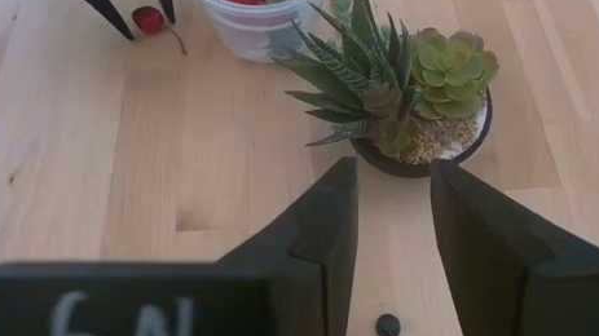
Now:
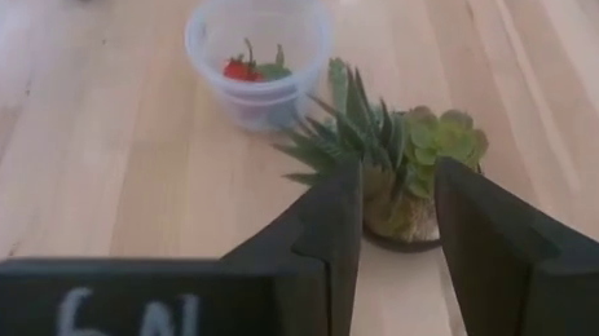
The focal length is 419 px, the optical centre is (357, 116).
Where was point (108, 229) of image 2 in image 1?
[107, 155]
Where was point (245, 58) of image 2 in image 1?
out of view
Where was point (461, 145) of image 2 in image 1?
[470, 66]
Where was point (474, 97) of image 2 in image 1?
[482, 25]
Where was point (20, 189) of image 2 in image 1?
[14, 116]
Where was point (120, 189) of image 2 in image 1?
[118, 116]
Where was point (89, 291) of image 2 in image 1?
on the gripper
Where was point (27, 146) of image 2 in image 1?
[19, 73]
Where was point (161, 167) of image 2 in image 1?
[158, 94]
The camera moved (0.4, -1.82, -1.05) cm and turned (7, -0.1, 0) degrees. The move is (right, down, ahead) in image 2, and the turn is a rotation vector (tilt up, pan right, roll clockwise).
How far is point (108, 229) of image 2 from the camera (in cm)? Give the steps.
Same point in image 1: (107, 155)
Lens distortion: small
Corrected for the turn = (107, 155) rotated by (-7, 0.1, 0) degrees = (103, 207)
Disparity in y = 207 − 229 = -22 px
Pixels from centre = 207 − 116 = 91 px
Depth = (focal length × move down − pixels from centre × move ahead) ÷ disparity = (419 × (-1.82) − 91 × (-1.05)) ÷ (-22) = (-762.58 − (-95.55)) ÷ (-22) = -667.03 ÷ (-22) = 30.3 cm
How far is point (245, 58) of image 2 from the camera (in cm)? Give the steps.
Same point in image 1: out of view, so can't triangulate
Depth by eye ≈ 37.3 cm
